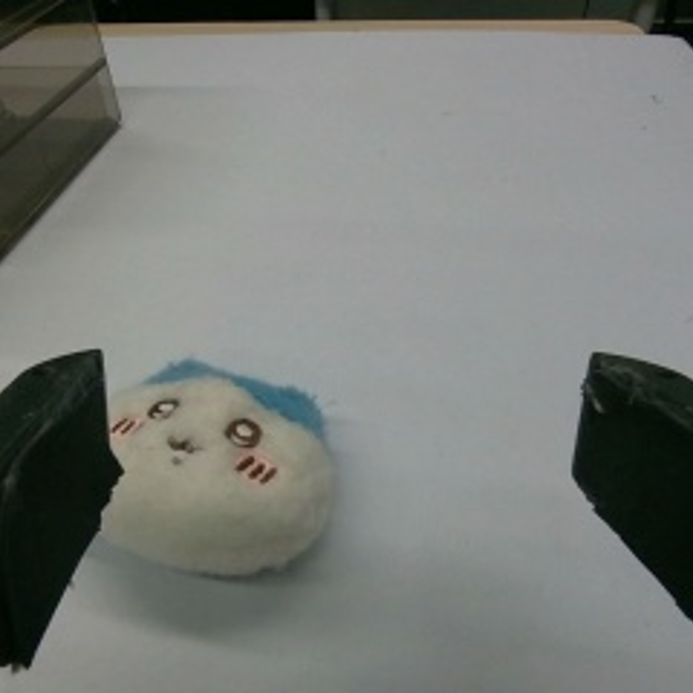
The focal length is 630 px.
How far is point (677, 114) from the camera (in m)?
0.310
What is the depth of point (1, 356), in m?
0.218
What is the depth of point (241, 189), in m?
0.287
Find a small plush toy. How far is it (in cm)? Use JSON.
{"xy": [218, 509], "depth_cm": 13.1}
